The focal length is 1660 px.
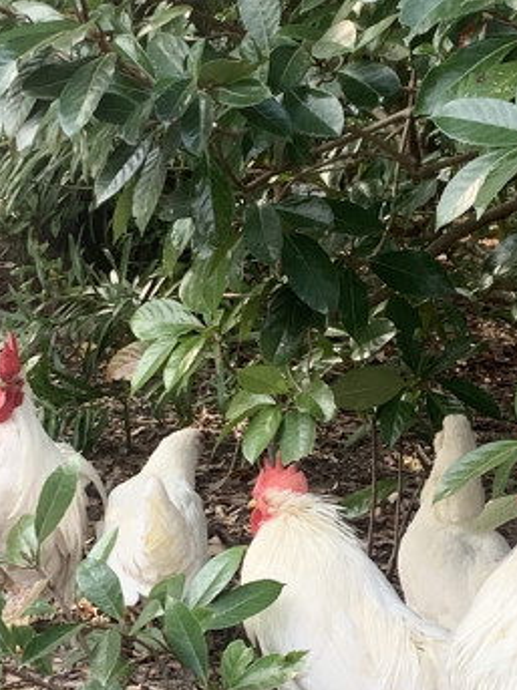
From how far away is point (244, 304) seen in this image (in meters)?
3.57

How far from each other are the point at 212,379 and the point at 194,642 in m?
2.76

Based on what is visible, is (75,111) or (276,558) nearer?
(75,111)

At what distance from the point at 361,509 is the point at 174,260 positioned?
0.87 metres

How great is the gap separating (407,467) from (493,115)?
3170mm

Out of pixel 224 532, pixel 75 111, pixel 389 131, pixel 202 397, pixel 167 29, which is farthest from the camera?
pixel 202 397

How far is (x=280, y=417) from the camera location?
3469mm

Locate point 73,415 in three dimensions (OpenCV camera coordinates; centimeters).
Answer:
(-54, 21, 488)

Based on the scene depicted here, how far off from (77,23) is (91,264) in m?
3.41

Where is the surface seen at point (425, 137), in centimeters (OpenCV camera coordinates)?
(40, -50, 401)

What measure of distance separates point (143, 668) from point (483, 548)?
886mm

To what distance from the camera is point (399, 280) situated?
3.32 metres

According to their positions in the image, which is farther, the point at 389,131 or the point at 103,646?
the point at 389,131

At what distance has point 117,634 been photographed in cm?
319

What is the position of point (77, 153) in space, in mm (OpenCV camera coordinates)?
(-409, -432, 3783)

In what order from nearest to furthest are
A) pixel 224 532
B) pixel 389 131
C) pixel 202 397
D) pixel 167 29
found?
pixel 167 29 < pixel 389 131 < pixel 224 532 < pixel 202 397

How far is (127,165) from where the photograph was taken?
2781 mm

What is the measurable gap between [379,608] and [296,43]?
118cm

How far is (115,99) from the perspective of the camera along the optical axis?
263cm

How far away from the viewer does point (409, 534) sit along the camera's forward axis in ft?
12.2

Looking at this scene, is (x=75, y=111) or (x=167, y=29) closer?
(x=75, y=111)

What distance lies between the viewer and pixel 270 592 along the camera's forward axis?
307cm

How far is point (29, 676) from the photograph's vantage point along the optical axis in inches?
139
